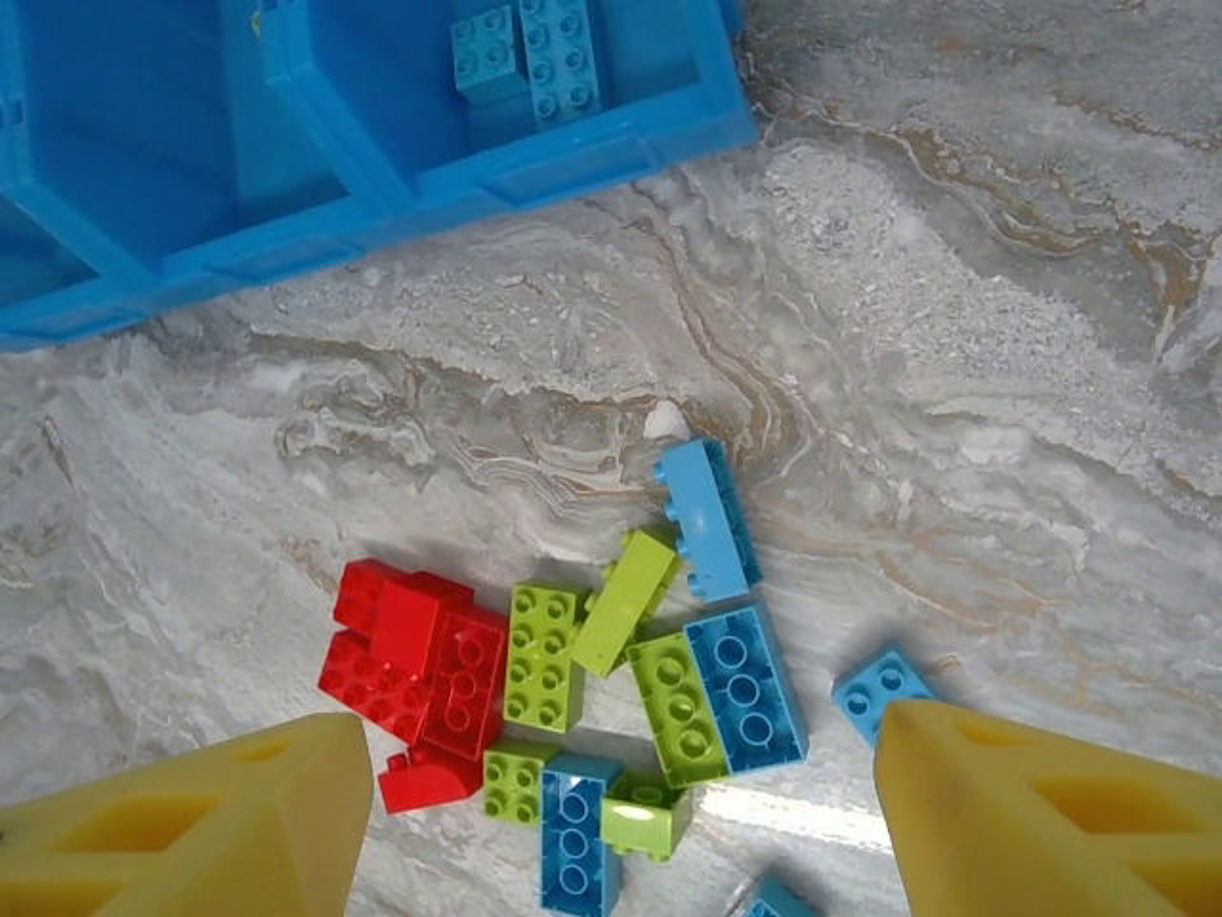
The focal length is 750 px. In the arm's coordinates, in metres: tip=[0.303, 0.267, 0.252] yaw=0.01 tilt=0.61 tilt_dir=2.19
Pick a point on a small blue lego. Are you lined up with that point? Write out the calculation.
Small blue lego: pixel (489, 62)
Going straight down, the gripper lands at: (828, 567)
Error right in the image ≈ -0.137 m
Error up in the image ≈ 0.229 m
Image right, in the arm's axes = (cos(yaw), sin(yaw)) = (cos(0.01), sin(0.01)) = (1.000, 0.010)
Image up, in the arm's axes = (-sin(yaw), cos(yaw)) = (-0.010, 1.000)
Move = error right · image right + error up · image up = -0.137 · (1.000, 0.010) + 0.229 · (-0.010, 1.000) = (-0.139, 0.228) m
New position = tip + move = (0.303, 0.267) + (-0.139, 0.228) = (0.164, 0.495) m
Distance to move = √((-0.139)² + 0.228²) = 0.267 m
Lined up (within 0.02 m)? 0.267 ≥ 0.02, so no
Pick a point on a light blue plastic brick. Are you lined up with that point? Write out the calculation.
Light blue plastic brick: pixel (753, 698)
Going straight down, the gripper lands at: (828, 567)
Error right in the image ≈ -0.029 m
Error up in the image ≈ -0.052 m
Image right, in the arm's axes = (cos(yaw), sin(yaw)) = (cos(0.01), sin(0.01)) = (1.000, 0.010)
Image up, in the arm's axes = (-sin(yaw), cos(yaw)) = (-0.010, 1.000)
Move = error right · image right + error up · image up = -0.029 · (1.000, 0.010) + (-0.052) · (-0.010, 1.000) = (-0.028, -0.052) m
New position = tip + move = (0.303, 0.267) + (-0.028, -0.052) = (0.275, 0.215) m
Distance to move = √((-0.028)² + (-0.052)²) = 0.059 m
Lined up (within 0.02 m)? 0.059 ≥ 0.02, so no
